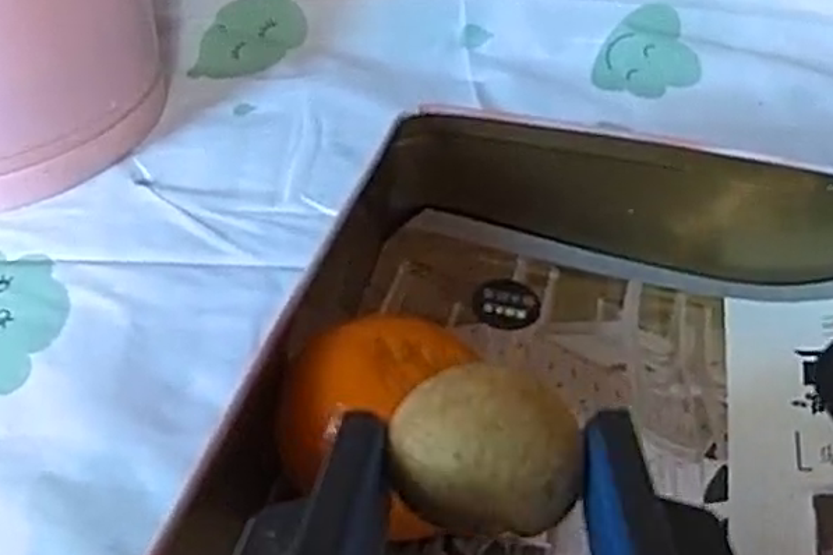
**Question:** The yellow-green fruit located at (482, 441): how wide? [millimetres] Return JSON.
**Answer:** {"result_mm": 26}

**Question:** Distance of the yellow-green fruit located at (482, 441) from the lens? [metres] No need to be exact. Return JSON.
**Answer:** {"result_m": 0.11}

